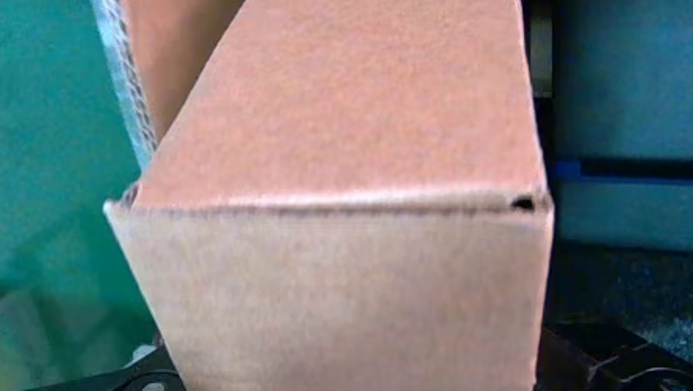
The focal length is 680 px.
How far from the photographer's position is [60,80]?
111.5 centimetres

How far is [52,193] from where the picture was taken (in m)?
1.268

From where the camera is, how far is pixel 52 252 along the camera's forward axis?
4.488ft

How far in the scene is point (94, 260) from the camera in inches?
52.22

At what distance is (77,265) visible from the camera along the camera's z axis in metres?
1.356

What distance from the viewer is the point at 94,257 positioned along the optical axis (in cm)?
132.3
